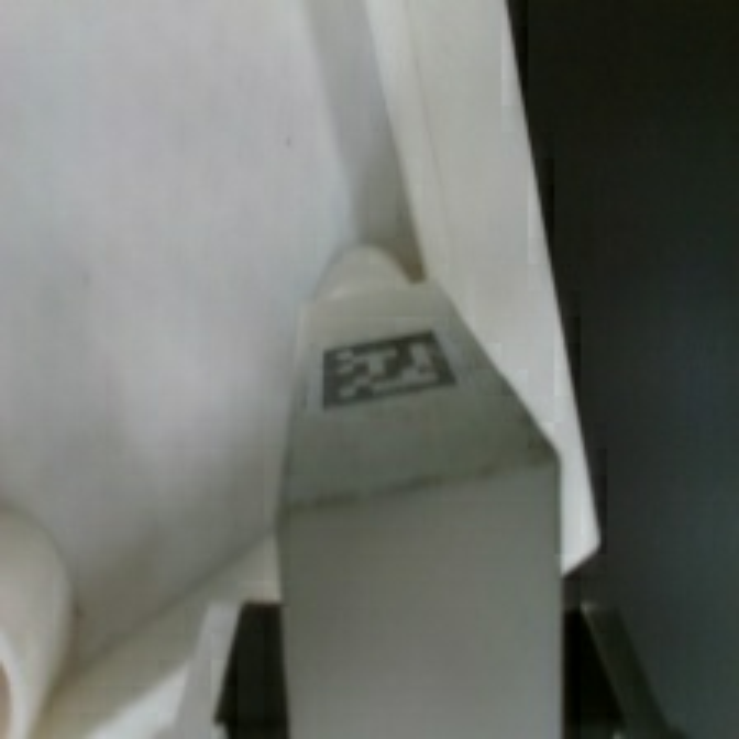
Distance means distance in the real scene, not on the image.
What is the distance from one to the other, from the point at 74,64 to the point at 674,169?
165 millimetres

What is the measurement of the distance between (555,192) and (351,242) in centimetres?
5.9

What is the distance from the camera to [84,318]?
145 millimetres

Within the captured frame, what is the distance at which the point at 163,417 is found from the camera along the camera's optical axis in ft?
0.492

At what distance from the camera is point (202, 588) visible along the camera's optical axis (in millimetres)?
157

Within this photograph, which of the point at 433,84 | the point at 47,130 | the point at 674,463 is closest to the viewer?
the point at 433,84

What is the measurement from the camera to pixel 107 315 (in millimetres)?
145

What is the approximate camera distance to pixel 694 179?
150mm

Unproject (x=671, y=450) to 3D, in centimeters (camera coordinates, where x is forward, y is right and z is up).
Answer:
(16.3, 9.2, -1.5)

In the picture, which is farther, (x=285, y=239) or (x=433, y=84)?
(x=285, y=239)

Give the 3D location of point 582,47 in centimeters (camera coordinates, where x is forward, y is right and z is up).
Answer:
(14.3, 5.7, 4.8)

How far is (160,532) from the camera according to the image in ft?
0.508

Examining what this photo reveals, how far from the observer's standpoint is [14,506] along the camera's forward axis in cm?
15.2

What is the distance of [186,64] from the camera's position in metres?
0.137

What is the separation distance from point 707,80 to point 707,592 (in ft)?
0.300

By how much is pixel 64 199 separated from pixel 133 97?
0.082 feet

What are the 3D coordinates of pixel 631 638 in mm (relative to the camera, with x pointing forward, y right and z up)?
(171, 84, -51)

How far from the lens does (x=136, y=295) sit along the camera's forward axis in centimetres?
14.5

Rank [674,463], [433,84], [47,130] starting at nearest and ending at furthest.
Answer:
[433,84]
[47,130]
[674,463]

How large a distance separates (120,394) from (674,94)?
163mm

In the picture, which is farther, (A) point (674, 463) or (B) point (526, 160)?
(A) point (674, 463)
